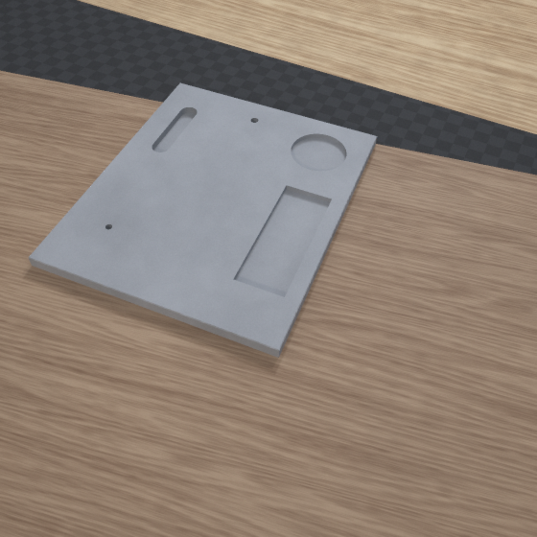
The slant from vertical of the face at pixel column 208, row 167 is 90 degrees.
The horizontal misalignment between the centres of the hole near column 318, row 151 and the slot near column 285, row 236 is 9 cm.
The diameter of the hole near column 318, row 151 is 4 cm.
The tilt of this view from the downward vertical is 38 degrees.
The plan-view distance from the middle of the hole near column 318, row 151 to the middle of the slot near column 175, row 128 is 11 cm.
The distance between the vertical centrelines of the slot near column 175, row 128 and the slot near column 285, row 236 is 13 cm.
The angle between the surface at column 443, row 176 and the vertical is 90 degrees.
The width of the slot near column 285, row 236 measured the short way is 3 cm.
